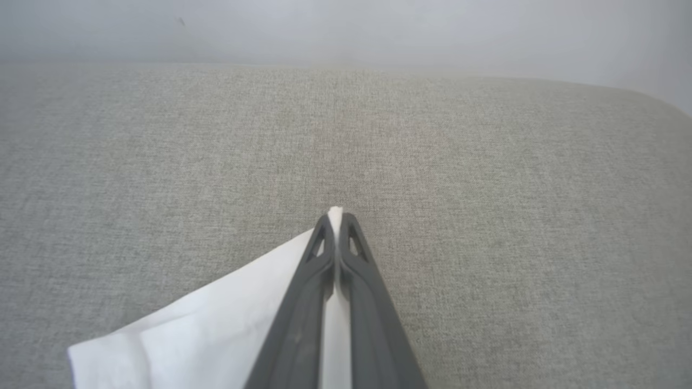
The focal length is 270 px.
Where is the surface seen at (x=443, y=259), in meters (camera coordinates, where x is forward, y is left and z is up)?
(0.120, -0.044, -0.020)

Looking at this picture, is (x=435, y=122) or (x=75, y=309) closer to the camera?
(x=75, y=309)

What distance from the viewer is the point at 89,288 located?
0.111 meters

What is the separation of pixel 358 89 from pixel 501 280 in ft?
0.468

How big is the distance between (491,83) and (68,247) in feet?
0.893

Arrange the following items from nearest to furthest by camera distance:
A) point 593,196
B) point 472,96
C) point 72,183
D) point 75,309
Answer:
point 75,309 < point 72,183 < point 593,196 < point 472,96

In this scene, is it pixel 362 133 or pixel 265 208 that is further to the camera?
pixel 362 133

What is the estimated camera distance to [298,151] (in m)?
0.150

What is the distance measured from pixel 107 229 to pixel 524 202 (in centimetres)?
21.2

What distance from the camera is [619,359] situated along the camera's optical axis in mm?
115

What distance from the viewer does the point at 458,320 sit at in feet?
0.356

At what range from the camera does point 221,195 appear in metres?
0.135

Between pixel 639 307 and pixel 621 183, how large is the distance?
8.4 cm

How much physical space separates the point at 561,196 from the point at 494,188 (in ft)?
0.143

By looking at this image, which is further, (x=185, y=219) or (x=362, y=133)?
(x=362, y=133)

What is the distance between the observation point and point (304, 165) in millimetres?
146

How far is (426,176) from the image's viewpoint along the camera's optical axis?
5.63 inches

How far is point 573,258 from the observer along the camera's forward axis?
5.20 inches

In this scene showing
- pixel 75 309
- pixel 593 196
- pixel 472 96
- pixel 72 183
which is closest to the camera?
pixel 75 309

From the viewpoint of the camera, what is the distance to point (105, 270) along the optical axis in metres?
0.114

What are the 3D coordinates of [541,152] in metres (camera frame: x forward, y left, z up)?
(0.162, -0.122, 0.039)

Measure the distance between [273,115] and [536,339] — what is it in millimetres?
181

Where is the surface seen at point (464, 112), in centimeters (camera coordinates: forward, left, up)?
(17.1, -7.7, 6.7)
